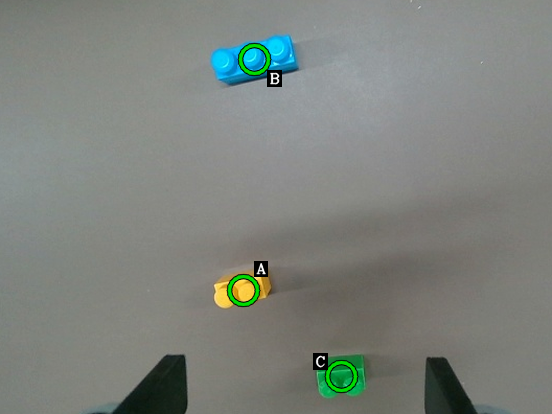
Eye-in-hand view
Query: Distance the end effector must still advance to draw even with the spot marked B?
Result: 31.4 cm
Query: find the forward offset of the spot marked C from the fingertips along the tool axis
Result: 35.3 cm
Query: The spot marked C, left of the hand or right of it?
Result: right
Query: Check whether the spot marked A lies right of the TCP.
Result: no
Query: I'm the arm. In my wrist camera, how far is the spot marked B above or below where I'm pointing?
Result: up by 21.0 cm
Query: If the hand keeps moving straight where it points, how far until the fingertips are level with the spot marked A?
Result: 33.1 cm
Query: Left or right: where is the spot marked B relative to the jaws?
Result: left
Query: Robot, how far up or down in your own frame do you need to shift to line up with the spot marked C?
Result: down by 18.6 cm
